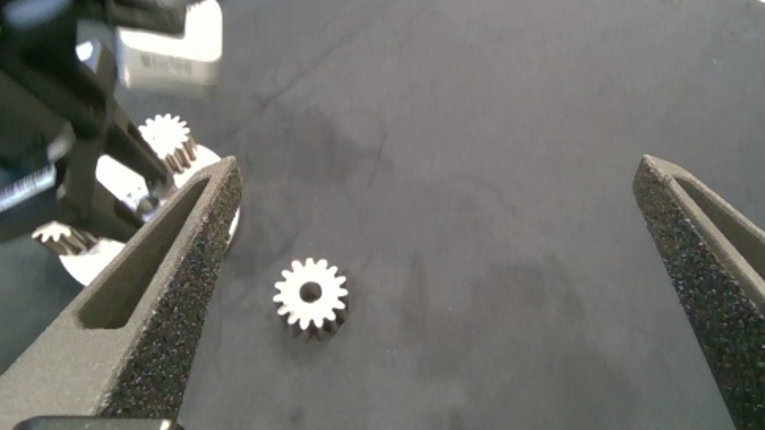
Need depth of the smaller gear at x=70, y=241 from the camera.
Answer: 36.8 centimeters
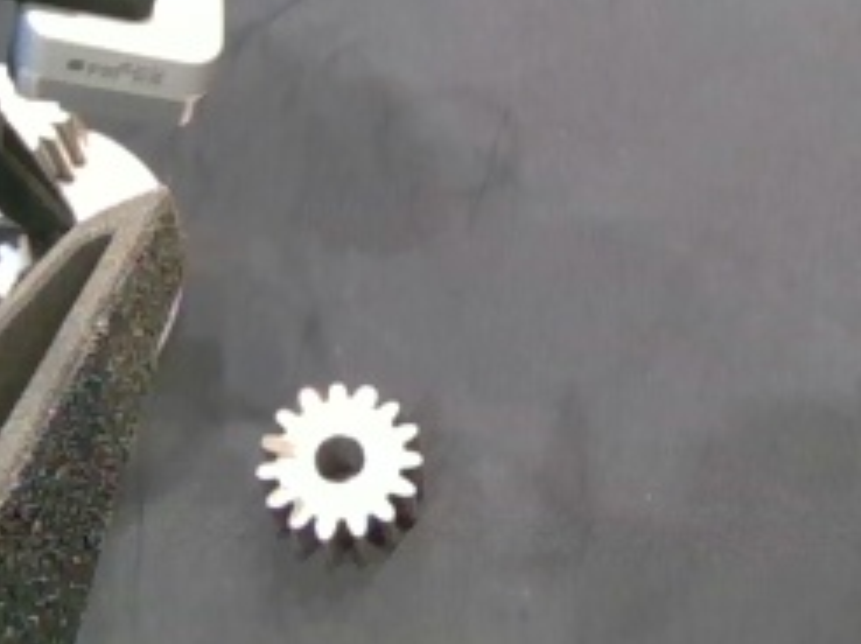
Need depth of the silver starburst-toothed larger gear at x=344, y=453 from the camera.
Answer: 36.3 centimeters
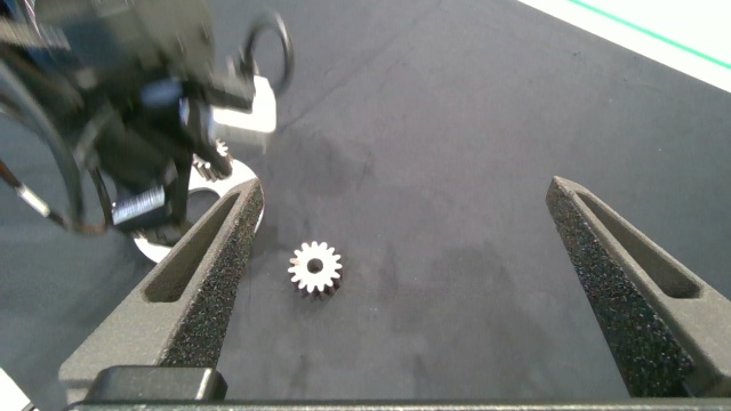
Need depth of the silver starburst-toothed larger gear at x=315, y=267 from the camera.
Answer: 36.3 centimeters
